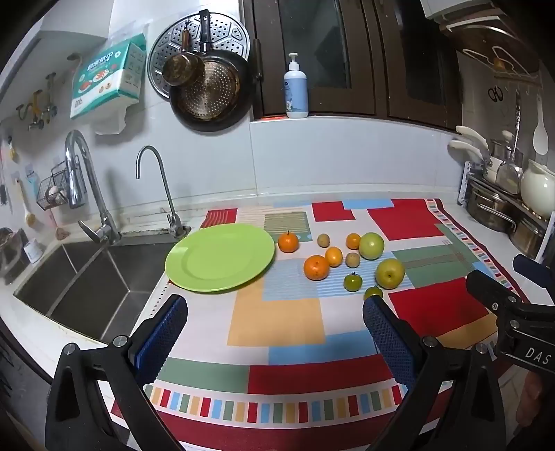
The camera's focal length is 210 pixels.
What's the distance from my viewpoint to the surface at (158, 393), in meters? Depth: 0.178 meters.
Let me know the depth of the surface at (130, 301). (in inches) It's roughly 23.1 inches from the lens.
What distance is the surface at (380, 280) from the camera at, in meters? About 0.296 meters from the camera.
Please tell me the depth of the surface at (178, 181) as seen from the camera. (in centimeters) I'd say 57.2 centimeters.
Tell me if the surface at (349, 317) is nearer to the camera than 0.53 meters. yes
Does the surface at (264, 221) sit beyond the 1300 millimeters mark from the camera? no
